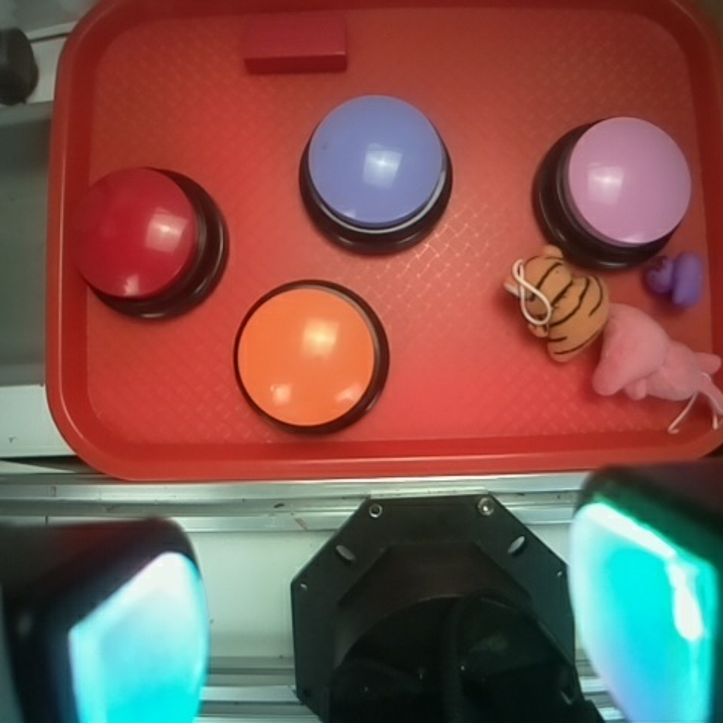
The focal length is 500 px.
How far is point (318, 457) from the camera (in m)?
0.273
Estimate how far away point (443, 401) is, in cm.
28.5
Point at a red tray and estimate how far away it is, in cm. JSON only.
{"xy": [101, 437], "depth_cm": 27.5}
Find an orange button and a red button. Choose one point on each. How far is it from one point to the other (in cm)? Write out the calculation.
Orange button: pixel (308, 357), depth ≈ 25.1 cm
Red button: pixel (146, 240), depth ≈ 25.6 cm
Gap in the image plane ≈ 10.6 cm
Depth gap = 25.6 - 25.1 = 0.5 cm
Total distance = √(gap in the image plane² + depth gap²) = √(10.6² + 0.5²) = 10.6 cm
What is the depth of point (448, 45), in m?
0.295
